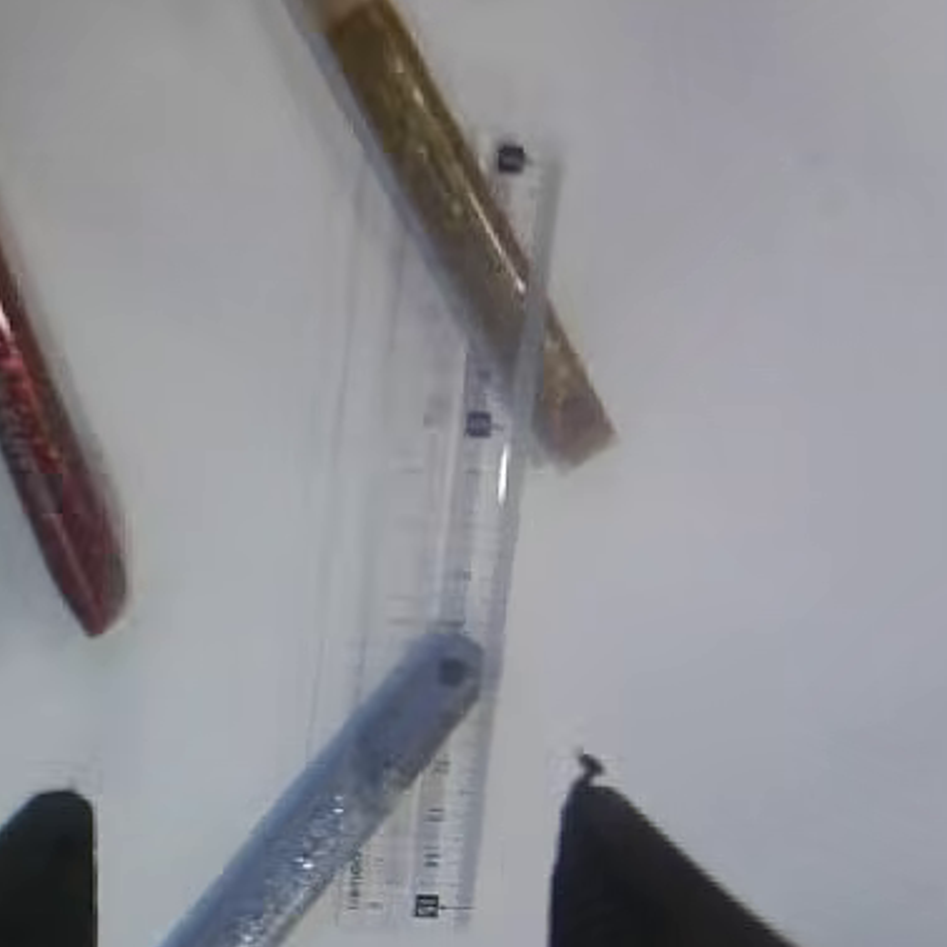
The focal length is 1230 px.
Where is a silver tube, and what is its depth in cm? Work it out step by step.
Pixel: (281, 880)
Endpoints: (239, 849), (309, 906)
Size in pixels = √((309 − 239)² + (906 − 849)²) = 90 px
True size ≈ 1.9 cm
Depth = focal length × true size ÷ size in pixels = 1230 × 1.9 ÷ 90 = 26.0 cm
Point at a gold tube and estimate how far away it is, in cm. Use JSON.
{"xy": [467, 204], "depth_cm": 23.5}
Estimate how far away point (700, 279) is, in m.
0.254
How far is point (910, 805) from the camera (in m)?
0.277
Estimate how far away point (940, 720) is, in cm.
27.5
